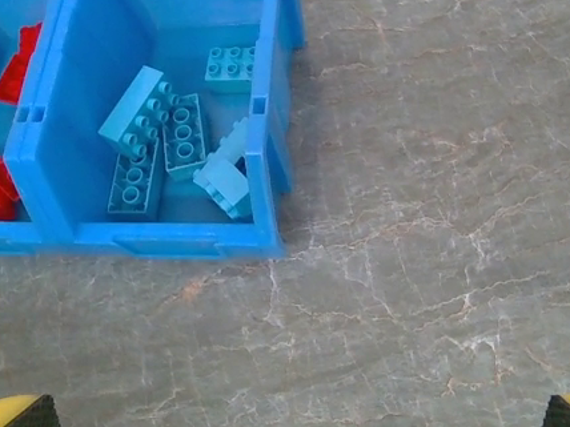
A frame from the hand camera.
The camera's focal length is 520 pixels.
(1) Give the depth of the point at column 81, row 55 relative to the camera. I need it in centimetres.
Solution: 36.5 cm.
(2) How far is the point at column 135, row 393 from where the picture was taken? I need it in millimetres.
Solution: 367 mm.
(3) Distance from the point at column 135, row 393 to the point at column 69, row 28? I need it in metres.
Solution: 0.255 m.
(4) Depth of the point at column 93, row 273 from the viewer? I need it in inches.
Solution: 16.0 in.
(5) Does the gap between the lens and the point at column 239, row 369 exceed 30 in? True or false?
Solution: False.
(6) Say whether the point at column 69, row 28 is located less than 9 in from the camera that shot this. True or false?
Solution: False.
